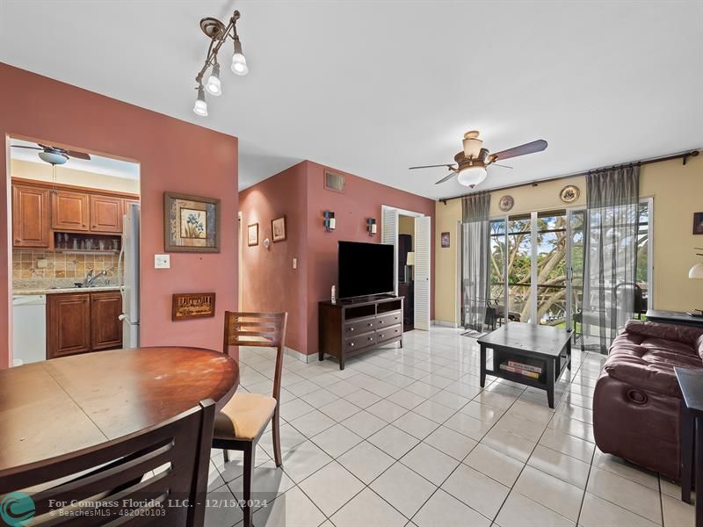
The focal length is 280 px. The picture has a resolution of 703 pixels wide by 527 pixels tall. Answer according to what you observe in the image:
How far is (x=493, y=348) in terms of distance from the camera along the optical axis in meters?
2.86

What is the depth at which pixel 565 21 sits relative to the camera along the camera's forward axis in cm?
159

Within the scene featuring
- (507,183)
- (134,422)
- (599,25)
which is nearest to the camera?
(134,422)

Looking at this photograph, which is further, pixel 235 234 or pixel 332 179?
pixel 332 179

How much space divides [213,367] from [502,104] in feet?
9.45

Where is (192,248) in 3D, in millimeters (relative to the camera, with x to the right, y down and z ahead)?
(-1548, -149, 2746)

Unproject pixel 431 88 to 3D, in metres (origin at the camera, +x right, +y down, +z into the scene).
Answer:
(0.62, -1.36, 2.19)

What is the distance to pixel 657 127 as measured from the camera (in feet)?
9.28

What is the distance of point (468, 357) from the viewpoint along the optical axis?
3.81 metres

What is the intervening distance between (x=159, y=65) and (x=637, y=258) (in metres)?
5.62

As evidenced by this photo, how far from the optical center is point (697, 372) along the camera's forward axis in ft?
4.84

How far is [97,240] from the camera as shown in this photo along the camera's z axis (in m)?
4.34

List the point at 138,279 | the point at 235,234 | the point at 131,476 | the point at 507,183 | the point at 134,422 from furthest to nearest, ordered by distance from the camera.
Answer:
the point at 507,183 → the point at 235,234 → the point at 138,279 → the point at 134,422 → the point at 131,476

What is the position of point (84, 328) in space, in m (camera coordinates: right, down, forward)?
(-3.55, 0.87, 3.77)

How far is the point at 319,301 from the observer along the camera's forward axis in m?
3.83

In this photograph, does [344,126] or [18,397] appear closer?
[18,397]

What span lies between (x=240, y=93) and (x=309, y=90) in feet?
1.85

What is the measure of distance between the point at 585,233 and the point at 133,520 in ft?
17.7

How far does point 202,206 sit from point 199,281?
0.74 m

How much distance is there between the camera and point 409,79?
6.88 ft

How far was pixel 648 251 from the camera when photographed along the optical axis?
3730mm

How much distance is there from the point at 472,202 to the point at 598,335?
9.28ft

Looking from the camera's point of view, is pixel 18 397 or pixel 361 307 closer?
pixel 18 397
